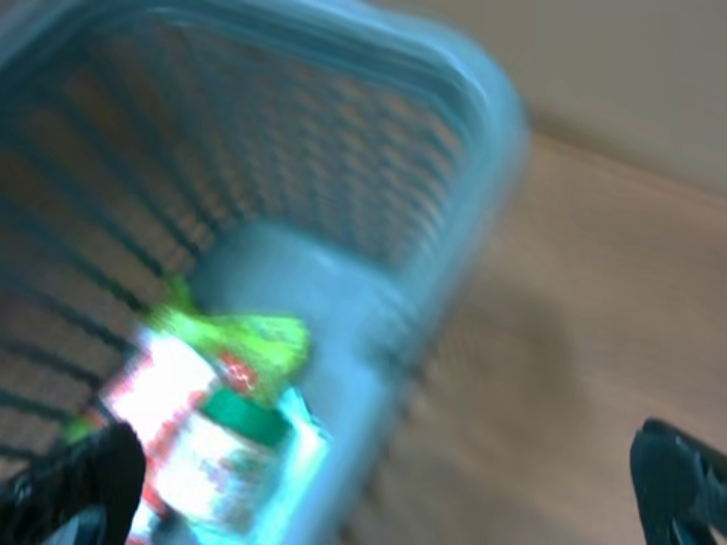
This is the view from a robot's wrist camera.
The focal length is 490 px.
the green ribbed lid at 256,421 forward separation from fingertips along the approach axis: 19.7 centimeters.
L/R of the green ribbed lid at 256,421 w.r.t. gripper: Left.
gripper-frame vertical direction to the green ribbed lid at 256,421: Down.
